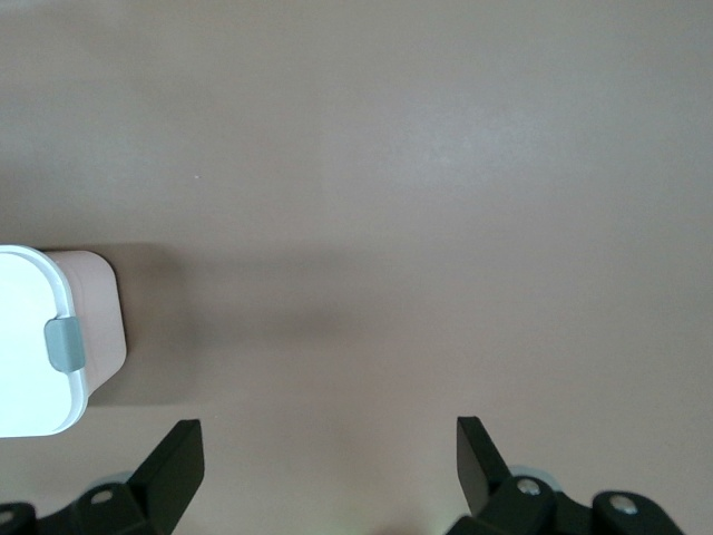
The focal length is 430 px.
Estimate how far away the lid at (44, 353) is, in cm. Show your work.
Actual size ~ 22.3 cm
Opposite edges: (44, 254), (44, 434)
Size in pixels = 434 - 254 = 180 px
Distance = focal length * actual size / size in pixels = 430 * 22.3 / 180 = 53.3 cm
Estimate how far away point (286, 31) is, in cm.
56.8
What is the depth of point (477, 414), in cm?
64.5
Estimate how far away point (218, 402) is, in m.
0.673
